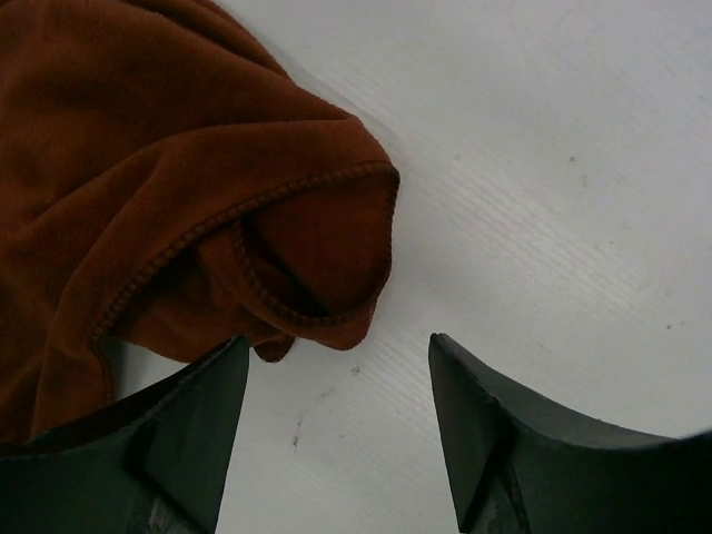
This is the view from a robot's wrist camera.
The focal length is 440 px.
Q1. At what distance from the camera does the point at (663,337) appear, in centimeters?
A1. 22.3 cm

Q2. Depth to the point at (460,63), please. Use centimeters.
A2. 20.7 cm

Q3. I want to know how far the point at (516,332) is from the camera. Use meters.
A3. 0.227 m

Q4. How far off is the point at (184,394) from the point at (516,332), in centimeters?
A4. 17.9 cm

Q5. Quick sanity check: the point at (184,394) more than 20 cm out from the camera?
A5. No

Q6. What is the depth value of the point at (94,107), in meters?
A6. 0.179 m

